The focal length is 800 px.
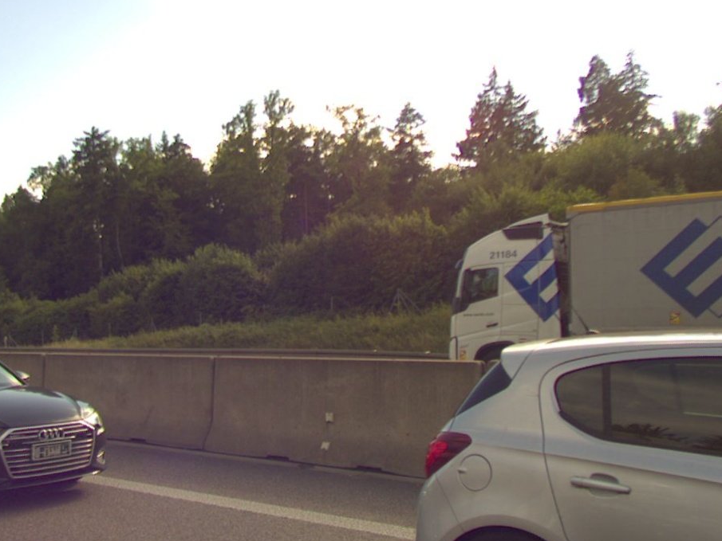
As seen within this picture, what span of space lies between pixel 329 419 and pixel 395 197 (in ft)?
196

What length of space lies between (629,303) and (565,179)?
137ft

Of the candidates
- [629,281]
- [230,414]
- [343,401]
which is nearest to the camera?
[343,401]

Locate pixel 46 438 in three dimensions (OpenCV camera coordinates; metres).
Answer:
(-2.61, 1.36, 6.26)

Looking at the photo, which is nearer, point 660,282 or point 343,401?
point 343,401

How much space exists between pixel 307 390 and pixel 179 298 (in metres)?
41.9

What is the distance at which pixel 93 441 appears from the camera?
677 cm

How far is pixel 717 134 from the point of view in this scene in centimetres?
5872

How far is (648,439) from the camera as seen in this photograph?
3.39m

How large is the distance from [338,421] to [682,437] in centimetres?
582

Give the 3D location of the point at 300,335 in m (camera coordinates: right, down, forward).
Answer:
(-2.71, 2.83, 35.71)

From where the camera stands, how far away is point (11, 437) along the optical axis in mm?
6032

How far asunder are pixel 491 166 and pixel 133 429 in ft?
202

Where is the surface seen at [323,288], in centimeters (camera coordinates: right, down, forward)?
(-204, 96, 4278)

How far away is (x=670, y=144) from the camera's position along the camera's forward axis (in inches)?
2303

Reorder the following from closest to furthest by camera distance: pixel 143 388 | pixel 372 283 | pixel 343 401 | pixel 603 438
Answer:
1. pixel 603 438
2. pixel 343 401
3. pixel 143 388
4. pixel 372 283

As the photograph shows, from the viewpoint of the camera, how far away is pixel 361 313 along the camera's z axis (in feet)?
131

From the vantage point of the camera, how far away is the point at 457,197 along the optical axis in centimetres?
6077

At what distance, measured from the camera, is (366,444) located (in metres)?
8.64

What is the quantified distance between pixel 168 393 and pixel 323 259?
33449 mm

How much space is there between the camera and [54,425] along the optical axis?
21.3ft

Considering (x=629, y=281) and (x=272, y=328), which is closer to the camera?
(x=629, y=281)

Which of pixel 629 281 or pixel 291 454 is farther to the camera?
pixel 629 281
